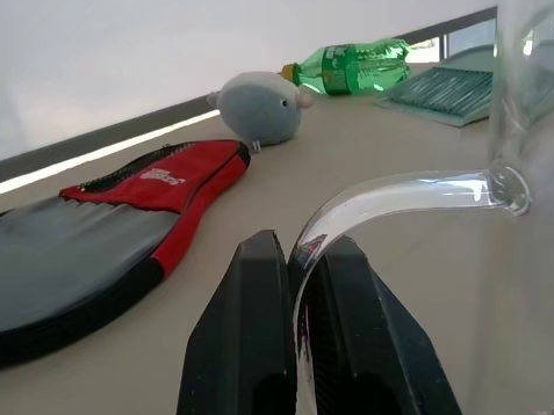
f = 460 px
<question>What distance separates the green bottle from the camera (centimetres)? (Use "absent" if it's out of view.)</question>
<answer>56.5</answer>
<question>Range to the spot at pixel (16, 363) (centimetres)?</question>
<answer>20.6</answer>
<question>At which pixel can you see the grey plush, and how far away, in centimetres? (Use "absent" if it's out of view.)</question>
<answer>(260, 107), 42.7 cm</answer>
